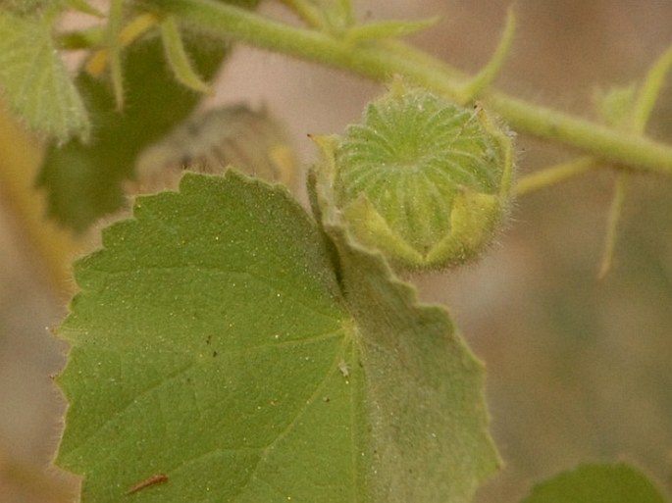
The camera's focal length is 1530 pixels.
**Question:** How far off is the green stem @ (554, 175) from whoever took this picture? Use inches. Number only.
**Answer:** 5.1

**Question:** How far off is pixel (324, 175) from whoever took this picture? Use inches. Number only.
**Answer:** 4.1

**Question:** How far off is the smaller leaf @ (180, 57) from whoever took this picture? Use inches. Number only.
**Answer:** 4.8

